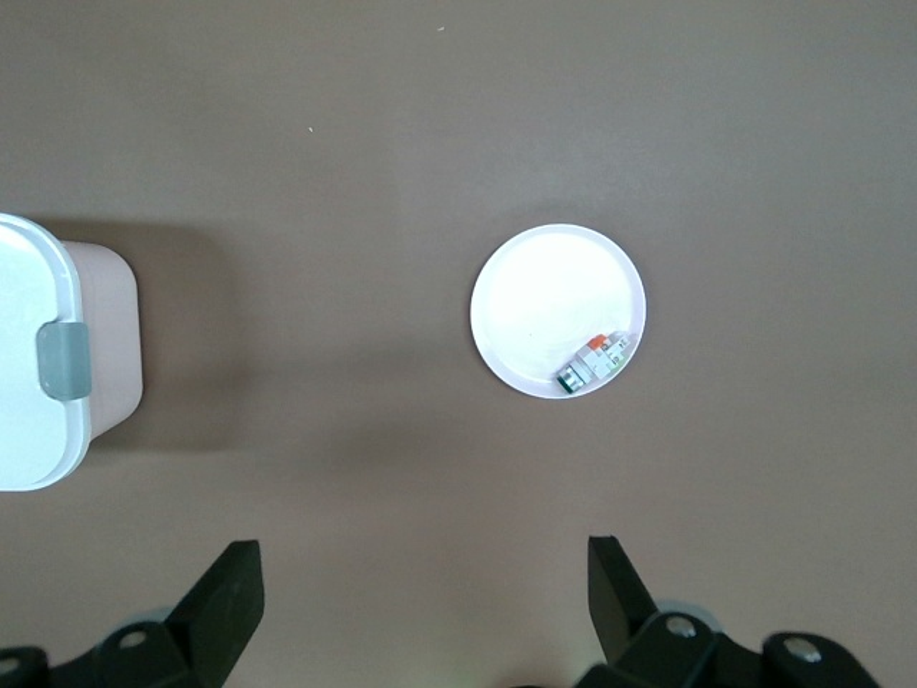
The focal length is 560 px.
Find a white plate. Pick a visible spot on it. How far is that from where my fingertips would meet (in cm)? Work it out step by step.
Where the fingertips would meet: pixel (425, 548), depth ≈ 16.4 cm
White plate: pixel (559, 285), depth ≈ 59.3 cm
Ahead = object depth - fingertip depth = 59.3 - 16.4 = 42.9 cm
Right of the fingertips ≈ 11.5 cm
Down from the fingertips ≈ -12.4 cm
Distance = √(ahead² + right² + down²) = √(42.9² + 11.5² + (-12.4)²) = 46.1 cm
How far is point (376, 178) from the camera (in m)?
0.582
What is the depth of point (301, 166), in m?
0.581
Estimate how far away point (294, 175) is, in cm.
58.3
